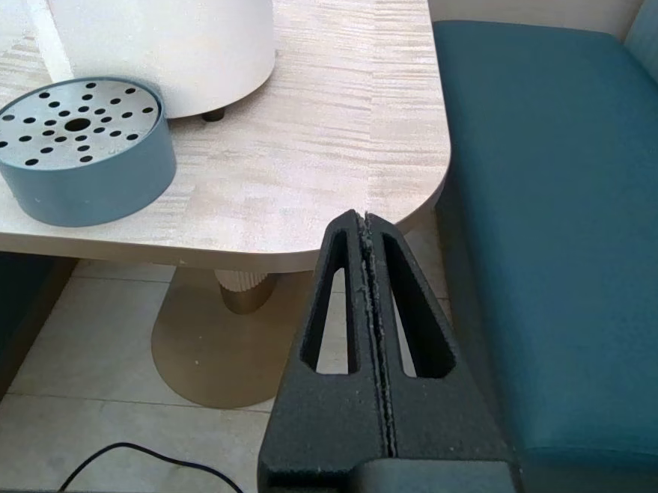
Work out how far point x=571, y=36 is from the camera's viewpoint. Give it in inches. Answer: about 50.5 inches
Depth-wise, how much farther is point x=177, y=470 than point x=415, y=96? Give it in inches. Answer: about 16.8 inches
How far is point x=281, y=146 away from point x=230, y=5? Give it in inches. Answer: about 4.5 inches
